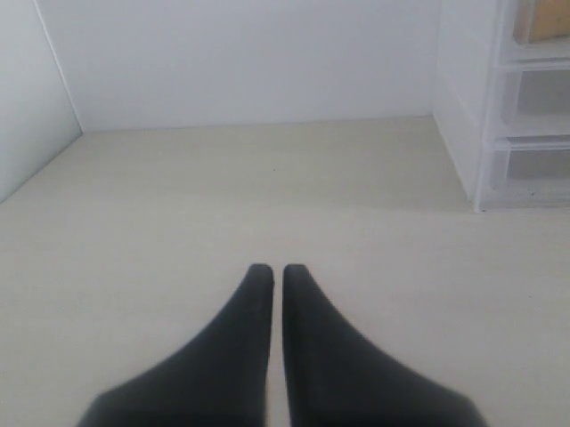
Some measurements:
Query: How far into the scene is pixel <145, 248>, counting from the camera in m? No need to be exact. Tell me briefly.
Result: About 0.44 metres from the camera.
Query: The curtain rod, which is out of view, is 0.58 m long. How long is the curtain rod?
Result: The curtain rod is 0.58 m long.
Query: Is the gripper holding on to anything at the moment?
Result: No, there is nothing between its two dark fingers.
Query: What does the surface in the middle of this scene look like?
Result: It is a plain, pale beige-grey flat surface with white walls at its back and left side.
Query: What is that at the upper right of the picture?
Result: It is a white unit with stacked compartments that look like shelves or drawers.
